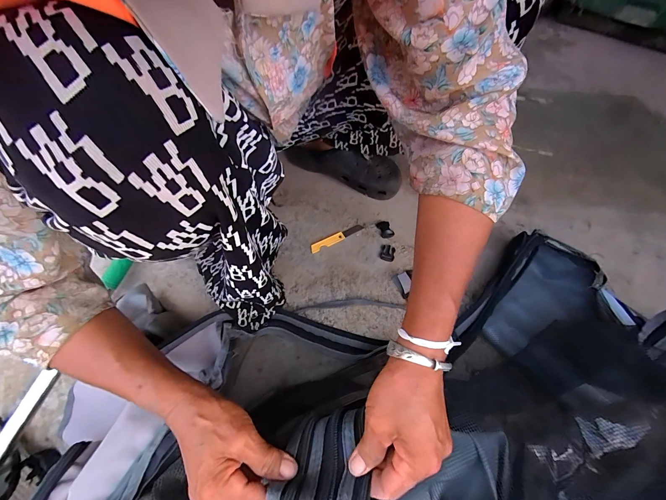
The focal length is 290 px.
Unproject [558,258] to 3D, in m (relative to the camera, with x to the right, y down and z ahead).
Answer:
(0.387, 0.015, 0.499)

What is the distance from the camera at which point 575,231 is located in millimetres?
606

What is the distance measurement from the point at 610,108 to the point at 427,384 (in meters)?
1.018

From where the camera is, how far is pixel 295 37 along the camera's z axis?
235 millimetres

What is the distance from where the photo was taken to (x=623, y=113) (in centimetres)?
78.7

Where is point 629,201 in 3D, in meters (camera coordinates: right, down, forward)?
(0.675, -0.110, 0.662)

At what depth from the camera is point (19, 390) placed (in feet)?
1.581

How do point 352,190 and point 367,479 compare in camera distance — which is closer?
point 367,479

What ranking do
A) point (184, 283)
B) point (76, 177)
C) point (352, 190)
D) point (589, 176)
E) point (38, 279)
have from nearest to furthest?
point (76, 177)
point (38, 279)
point (184, 283)
point (352, 190)
point (589, 176)

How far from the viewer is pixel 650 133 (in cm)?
78.7

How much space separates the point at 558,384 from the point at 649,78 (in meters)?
1.071

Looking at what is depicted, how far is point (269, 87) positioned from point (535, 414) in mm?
512

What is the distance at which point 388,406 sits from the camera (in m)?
0.231

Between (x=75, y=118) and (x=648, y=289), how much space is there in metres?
0.812

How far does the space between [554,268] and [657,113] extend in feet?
2.288

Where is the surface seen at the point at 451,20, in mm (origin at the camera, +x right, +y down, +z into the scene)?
(83, -161, 203)

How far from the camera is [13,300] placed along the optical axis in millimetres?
243

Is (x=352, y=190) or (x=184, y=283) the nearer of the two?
(x=184, y=283)

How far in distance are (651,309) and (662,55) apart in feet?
2.982

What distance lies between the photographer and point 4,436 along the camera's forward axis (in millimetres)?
402

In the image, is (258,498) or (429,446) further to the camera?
(258,498)

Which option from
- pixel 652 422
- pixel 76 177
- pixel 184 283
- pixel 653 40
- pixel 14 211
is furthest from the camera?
pixel 653 40

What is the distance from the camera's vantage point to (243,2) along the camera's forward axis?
16.7cm
